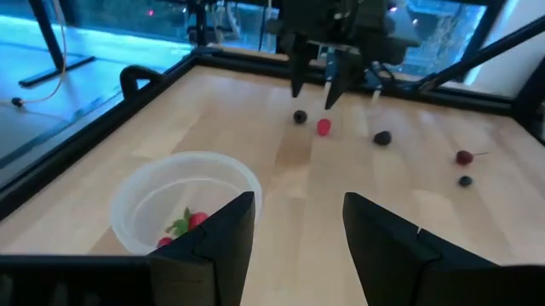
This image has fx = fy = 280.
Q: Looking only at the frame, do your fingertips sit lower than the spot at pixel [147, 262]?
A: no
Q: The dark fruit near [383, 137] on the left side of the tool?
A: no
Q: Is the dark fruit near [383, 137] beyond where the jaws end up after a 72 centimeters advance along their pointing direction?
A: no
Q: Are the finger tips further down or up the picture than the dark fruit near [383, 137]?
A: down
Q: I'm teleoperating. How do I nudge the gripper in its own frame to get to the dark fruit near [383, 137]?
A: right 16.5 centimeters / down 6.9 centimeters / forward 33.5 centimeters
